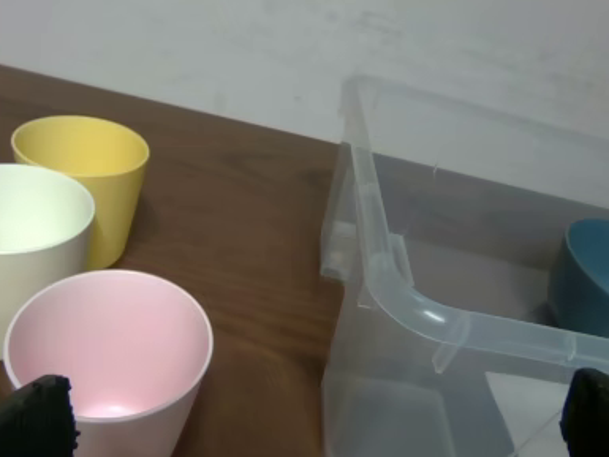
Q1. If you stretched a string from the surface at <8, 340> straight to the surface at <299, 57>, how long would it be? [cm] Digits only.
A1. 45.0

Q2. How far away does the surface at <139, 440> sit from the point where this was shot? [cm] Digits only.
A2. 19.1

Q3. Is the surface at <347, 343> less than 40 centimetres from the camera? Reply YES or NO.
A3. YES

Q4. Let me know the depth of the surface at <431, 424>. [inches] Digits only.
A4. 9.0

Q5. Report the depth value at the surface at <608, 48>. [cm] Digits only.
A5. 54.8

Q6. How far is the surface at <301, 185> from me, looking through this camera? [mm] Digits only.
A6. 515

